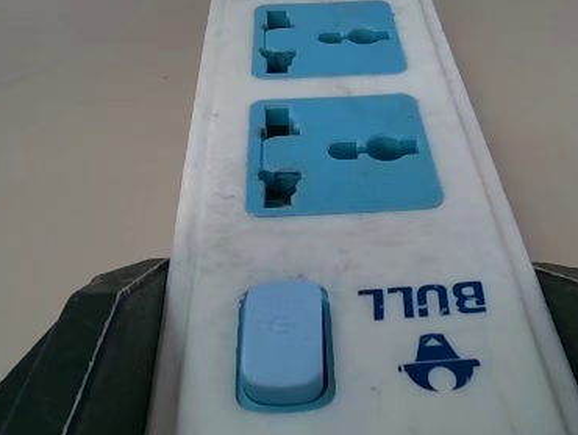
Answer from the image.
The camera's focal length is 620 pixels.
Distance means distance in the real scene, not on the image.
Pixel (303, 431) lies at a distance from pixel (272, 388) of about 6 millimeters.
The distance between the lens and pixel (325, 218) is 96 millimeters.
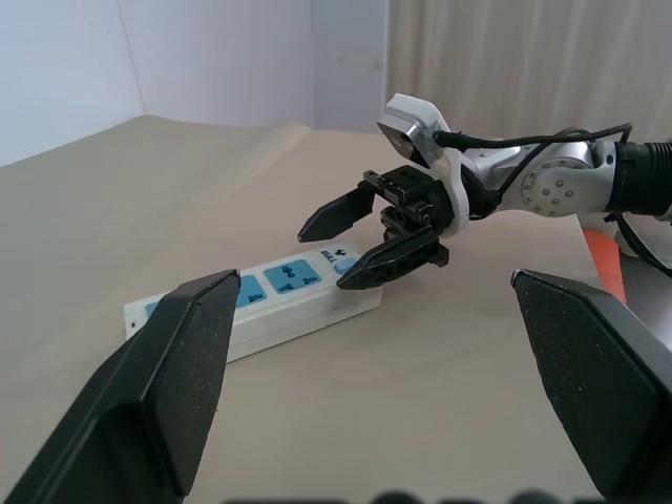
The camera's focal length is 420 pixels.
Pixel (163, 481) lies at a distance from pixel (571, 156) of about 329 millimeters.
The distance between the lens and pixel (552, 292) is 85 millimeters.
